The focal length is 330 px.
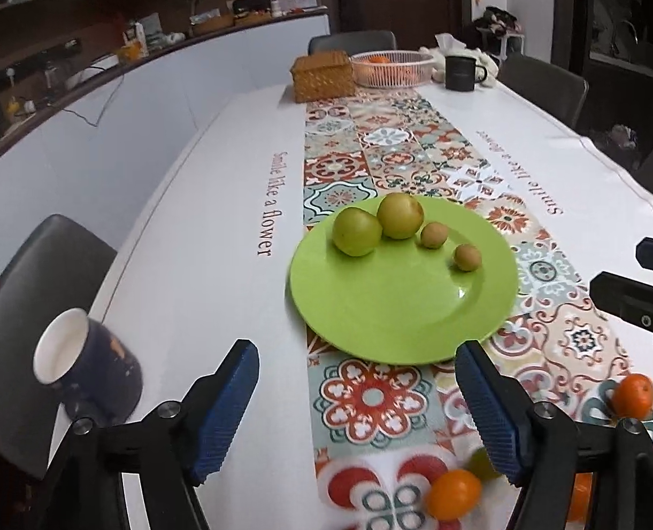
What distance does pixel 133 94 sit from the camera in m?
1.088

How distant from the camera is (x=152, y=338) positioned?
1.002 ft

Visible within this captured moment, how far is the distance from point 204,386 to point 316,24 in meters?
1.888

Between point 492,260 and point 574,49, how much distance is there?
1.886 metres

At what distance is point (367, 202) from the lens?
0.374 meters

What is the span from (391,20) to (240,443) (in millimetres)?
2395

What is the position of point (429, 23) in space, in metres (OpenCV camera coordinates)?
(0.669, -1.676, 1.744)

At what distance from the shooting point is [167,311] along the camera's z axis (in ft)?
1.079

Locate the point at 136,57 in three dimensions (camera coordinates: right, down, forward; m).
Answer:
(-0.975, -1.009, 1.187)

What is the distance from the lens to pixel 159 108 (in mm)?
1308

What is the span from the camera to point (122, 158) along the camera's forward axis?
1051mm

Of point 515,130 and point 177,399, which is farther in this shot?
point 515,130

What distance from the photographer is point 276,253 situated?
36.7cm

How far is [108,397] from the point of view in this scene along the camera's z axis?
0.712 ft

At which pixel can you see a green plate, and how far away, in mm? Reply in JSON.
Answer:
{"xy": [404, 324], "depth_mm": 269}

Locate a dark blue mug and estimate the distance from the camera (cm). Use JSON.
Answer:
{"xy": [85, 367], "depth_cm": 19.7}

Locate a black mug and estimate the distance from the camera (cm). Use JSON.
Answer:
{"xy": [460, 73], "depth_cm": 69.3}

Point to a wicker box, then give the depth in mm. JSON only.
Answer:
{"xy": [322, 75], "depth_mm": 723}

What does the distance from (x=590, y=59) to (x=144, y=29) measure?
2783 millimetres

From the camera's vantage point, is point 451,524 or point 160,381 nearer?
point 451,524

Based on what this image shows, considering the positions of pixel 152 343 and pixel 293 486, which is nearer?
pixel 293 486
